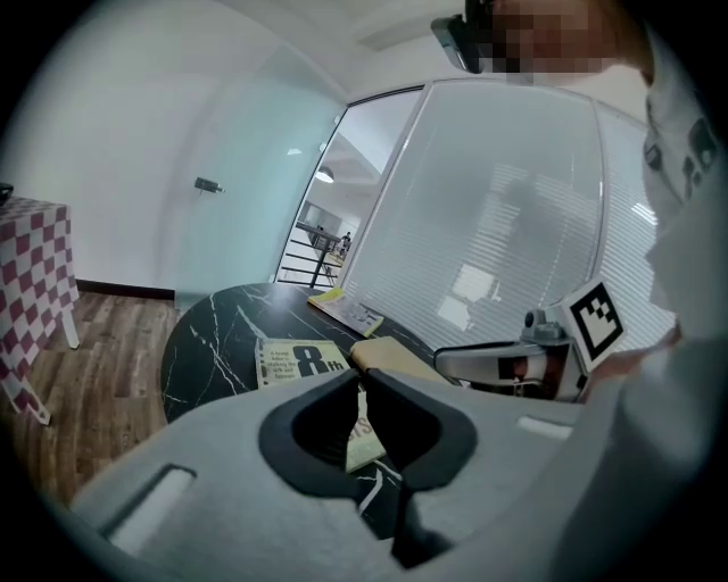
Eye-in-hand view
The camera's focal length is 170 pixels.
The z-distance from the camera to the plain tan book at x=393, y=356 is 42.4 centimetres.
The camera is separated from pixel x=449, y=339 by 68.5 centimetres.
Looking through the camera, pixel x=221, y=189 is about 94.8 centimetres away.
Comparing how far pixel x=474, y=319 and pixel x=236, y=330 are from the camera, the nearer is pixel x=236, y=330.
